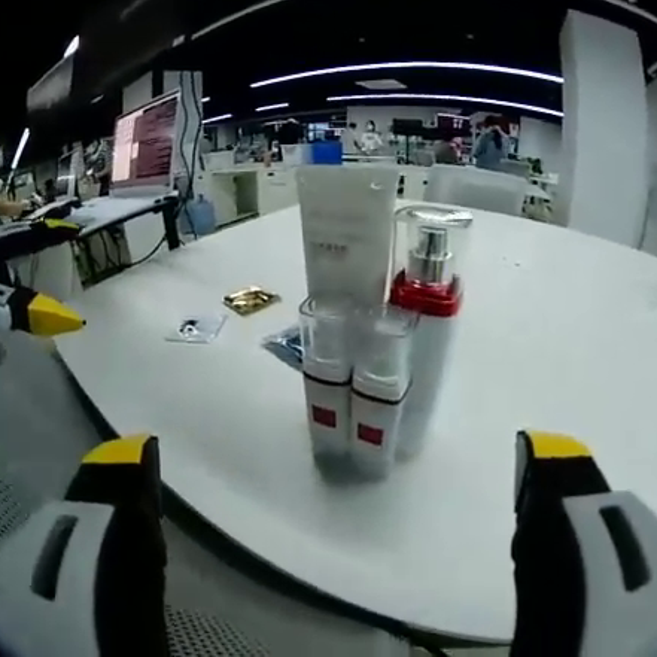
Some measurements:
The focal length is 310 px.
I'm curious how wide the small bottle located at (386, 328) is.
3.0 cm.

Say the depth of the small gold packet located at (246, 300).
42.1 cm.

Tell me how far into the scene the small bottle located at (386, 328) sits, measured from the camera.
14.3 cm.

